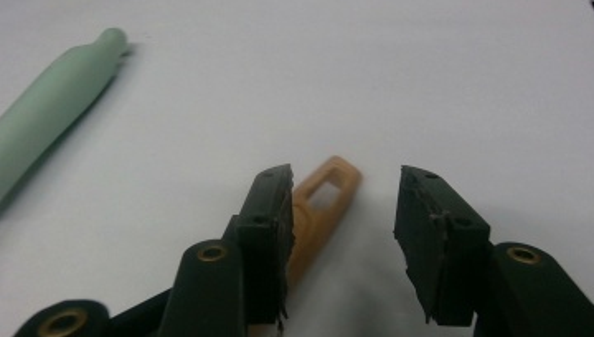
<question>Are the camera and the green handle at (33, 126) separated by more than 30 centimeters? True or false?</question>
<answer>False</answer>
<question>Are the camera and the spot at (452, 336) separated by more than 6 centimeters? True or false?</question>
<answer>True</answer>
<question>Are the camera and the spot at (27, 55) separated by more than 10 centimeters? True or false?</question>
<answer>True</answer>
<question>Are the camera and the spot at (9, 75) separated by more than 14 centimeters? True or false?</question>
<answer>True</answer>
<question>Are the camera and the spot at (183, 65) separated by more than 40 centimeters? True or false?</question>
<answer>False</answer>
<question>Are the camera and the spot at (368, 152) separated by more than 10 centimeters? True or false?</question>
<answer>True</answer>
